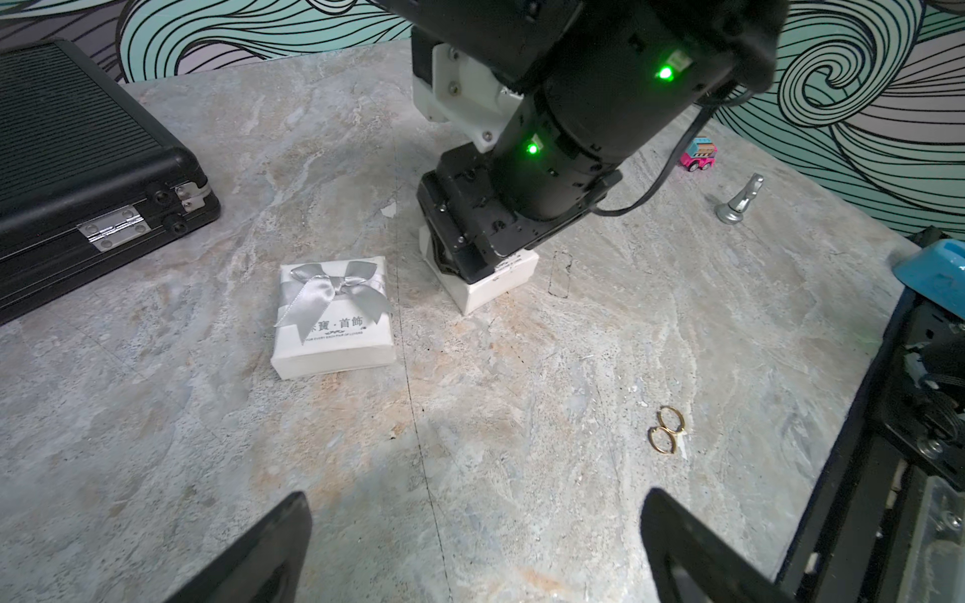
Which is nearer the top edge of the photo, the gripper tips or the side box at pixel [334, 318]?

the side box at pixel [334, 318]

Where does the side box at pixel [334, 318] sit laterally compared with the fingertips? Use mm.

94mm to the left

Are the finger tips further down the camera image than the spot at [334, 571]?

no

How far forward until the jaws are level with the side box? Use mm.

134mm

